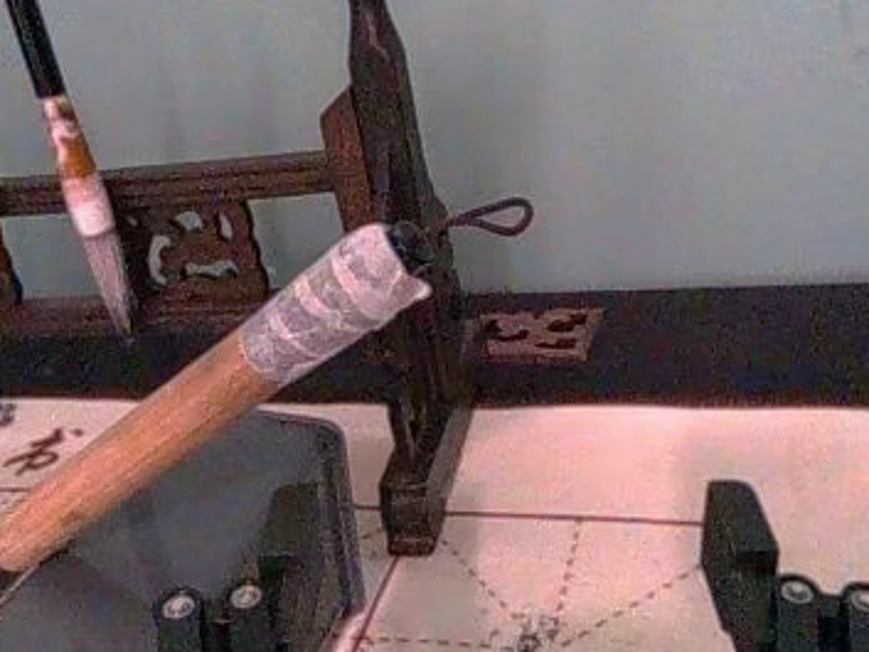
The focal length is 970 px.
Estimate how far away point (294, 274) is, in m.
0.44
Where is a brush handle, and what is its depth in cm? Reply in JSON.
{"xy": [358, 286], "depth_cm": 15.3}
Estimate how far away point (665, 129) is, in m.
0.38
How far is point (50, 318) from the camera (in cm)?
32.7
